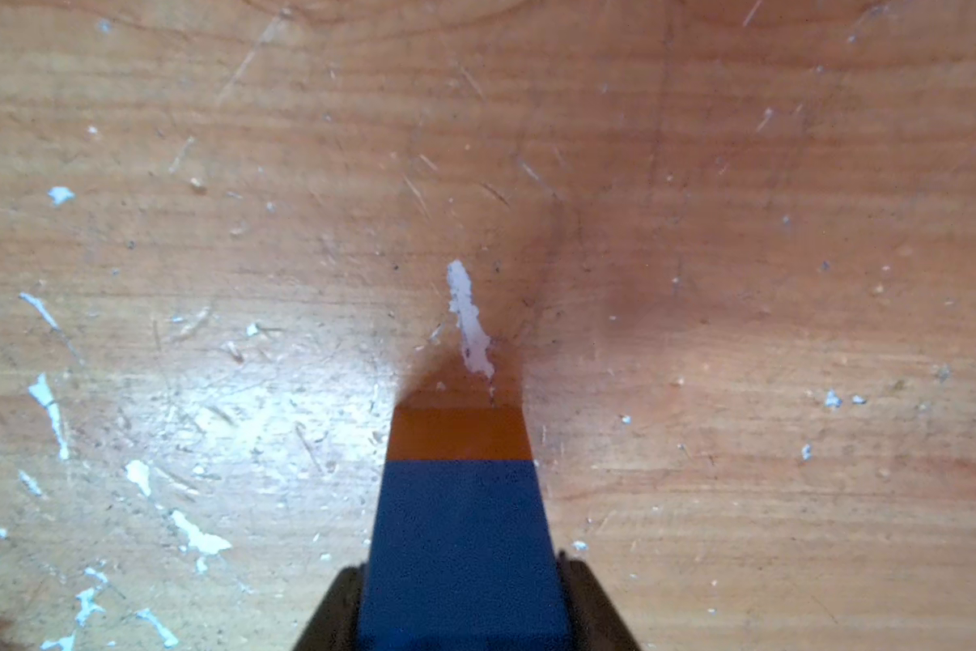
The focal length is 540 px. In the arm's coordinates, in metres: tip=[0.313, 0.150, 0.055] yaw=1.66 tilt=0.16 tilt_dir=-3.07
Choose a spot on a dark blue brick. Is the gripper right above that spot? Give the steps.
Dark blue brick: at (460, 533)
Where the gripper would land: (466, 594)
Error right in the image ≈ -0.001 m
Error up in the image ≈ 0.009 m
Image right, in the arm's axes = (cos(yaw), sin(yaw)) = (cos(1.66), sin(1.66)) = (-0.089, 0.996)
Image up, in the arm's axes = (-sin(yaw), cos(yaw)) = (-0.996, -0.089)
Move = error right * image right + error up * image up = -0.001 * (-0.089, 0.996) + 0.009 * (-0.996, -0.089) = (-0.009, -0.002) m
New position = tip + move = (0.313, 0.150) + (-0.009, -0.002) = (0.304, 0.148) m
Length of the move = sqrt((-0.009)^2 + (-0.002)^2) = 0.009 m
Lined up (within 0.02 m)? 0.009 < 0.02, so yes
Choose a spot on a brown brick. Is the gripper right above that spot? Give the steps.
Brown brick: at (456, 433)
Where the gripper would land: (466, 594)
Error right in the image ≈ -0.002 m
Error up in the image ≈ 0.010 m
Image right, in the arm's axes = (cos(yaw), sin(yaw)) = (cos(1.66), sin(1.66)) = (-0.089, 0.996)
Image up, in the arm's axes = (-sin(yaw), cos(yaw)) = (-0.996, -0.089)
Move = error right * image right + error up * image up = -0.002 * (-0.089, 0.996) + 0.010 * (-0.996, -0.089) = (-0.010, -0.003) m
New position = tip + move = (0.313, 0.150) + (-0.010, -0.003) = (0.303, 0.147) m
Length of the move = sqrt((-0.010)^2 + (-0.003)^2) = 0.010 m
Lined up (within 0.02 m)? 0.010 < 0.02, so yes
